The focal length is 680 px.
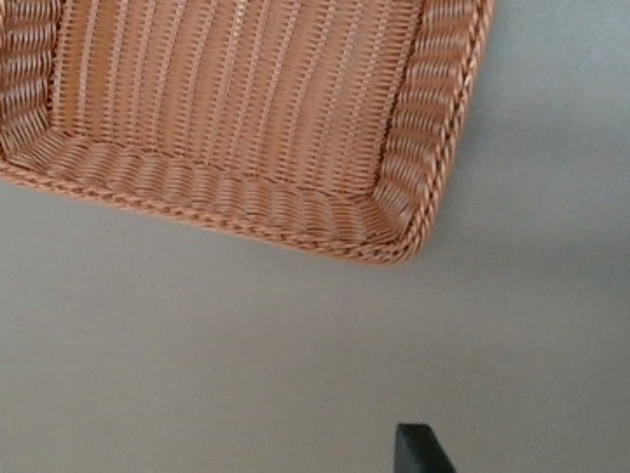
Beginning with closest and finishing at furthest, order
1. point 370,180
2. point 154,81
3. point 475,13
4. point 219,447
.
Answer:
point 475,13 < point 154,81 < point 370,180 < point 219,447

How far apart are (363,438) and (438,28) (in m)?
0.362

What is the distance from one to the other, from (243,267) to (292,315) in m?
0.060

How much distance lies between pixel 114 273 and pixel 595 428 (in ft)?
1.486

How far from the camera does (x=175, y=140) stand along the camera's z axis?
539mm

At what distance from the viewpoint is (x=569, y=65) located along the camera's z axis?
1.821 feet

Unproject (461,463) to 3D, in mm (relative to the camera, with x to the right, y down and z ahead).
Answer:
(132, 207, 645)

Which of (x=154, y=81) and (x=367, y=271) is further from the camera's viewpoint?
(x=367, y=271)

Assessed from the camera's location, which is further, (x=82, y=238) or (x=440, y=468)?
(x=82, y=238)

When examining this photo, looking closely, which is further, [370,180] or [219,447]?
[219,447]

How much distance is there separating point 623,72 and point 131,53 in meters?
0.392

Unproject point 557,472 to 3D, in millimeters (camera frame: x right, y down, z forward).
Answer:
(220, 215, 656)

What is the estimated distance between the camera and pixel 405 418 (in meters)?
0.628

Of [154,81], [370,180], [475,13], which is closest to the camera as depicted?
[475,13]

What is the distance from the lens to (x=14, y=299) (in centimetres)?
56.5

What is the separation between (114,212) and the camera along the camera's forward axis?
21.75 inches

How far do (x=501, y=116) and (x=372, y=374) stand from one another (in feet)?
0.809

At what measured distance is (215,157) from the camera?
21.49 inches

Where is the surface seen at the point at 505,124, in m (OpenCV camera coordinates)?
(0.153, -0.091, 0.564)

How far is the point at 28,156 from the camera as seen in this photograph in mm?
495

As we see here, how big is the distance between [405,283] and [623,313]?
192 mm

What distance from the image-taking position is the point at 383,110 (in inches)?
21.45

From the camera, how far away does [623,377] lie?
635 millimetres
